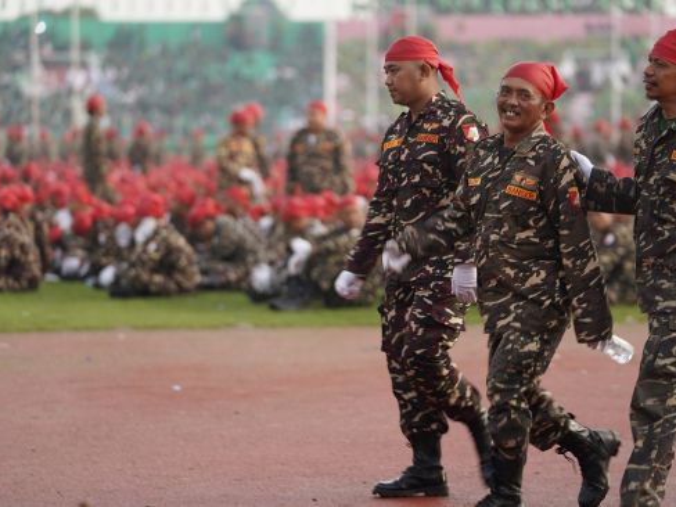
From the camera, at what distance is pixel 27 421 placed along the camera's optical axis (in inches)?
731

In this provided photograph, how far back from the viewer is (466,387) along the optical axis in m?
14.4

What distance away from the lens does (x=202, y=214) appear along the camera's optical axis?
3658cm

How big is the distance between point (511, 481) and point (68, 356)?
11788 mm

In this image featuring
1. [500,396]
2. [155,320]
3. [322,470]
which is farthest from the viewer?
[155,320]

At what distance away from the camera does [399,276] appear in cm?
1423

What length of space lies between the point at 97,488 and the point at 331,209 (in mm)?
18905

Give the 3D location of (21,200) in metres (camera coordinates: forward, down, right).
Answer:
(35.76, -0.58, -3.45)

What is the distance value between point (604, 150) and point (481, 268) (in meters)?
46.5

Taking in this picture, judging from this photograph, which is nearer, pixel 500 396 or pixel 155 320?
pixel 500 396

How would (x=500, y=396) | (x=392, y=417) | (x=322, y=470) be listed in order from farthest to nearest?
(x=392, y=417) → (x=322, y=470) → (x=500, y=396)

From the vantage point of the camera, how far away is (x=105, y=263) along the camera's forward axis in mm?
35968

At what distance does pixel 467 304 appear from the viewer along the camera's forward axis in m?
13.8

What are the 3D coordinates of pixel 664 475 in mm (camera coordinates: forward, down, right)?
(12378, 841, 1235)

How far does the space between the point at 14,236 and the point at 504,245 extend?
21702 millimetres

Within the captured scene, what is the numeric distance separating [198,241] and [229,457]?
68.3ft

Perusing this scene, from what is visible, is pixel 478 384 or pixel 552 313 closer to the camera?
pixel 552 313

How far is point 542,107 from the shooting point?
13171mm

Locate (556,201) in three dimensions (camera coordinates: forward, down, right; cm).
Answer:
(1284, -20, 86)

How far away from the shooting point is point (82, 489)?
48.1 ft

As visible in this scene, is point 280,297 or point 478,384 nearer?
point 478,384

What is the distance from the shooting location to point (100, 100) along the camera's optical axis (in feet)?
164

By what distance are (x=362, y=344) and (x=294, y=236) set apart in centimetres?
643
